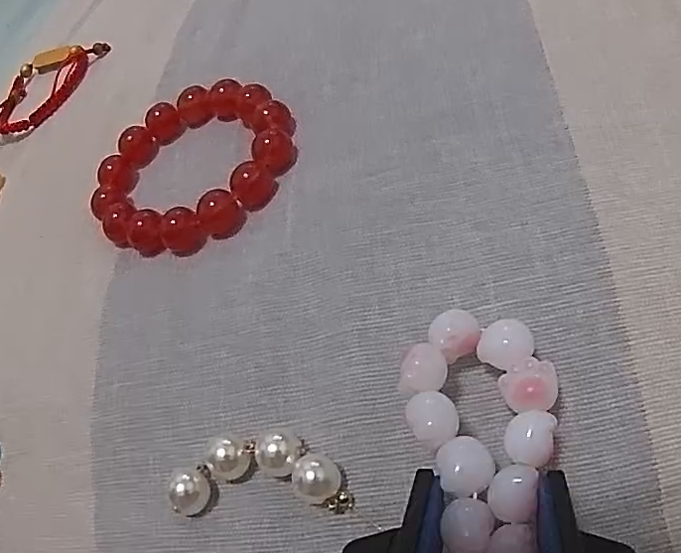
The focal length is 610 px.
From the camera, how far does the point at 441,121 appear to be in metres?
0.18

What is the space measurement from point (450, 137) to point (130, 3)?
0.770 feet

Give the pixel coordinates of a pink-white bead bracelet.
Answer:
(479, 408)

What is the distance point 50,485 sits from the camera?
16.3 cm

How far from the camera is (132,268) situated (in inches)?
7.57

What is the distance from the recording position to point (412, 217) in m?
0.17

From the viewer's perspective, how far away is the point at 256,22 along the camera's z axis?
248 mm

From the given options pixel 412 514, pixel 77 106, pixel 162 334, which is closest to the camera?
pixel 412 514

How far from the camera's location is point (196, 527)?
142 millimetres

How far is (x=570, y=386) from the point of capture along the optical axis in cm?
13.0

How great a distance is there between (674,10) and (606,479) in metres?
0.17

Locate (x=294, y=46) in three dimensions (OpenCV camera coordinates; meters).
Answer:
(-0.022, -0.090, 0.229)

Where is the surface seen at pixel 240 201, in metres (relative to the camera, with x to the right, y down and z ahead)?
(-0.031, -0.023, 0.186)

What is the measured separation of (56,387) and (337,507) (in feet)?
0.34

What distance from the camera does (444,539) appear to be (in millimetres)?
113

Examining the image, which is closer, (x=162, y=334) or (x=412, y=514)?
(x=412, y=514)

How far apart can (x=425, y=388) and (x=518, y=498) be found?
0.115 feet

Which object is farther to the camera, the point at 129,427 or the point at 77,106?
the point at 77,106
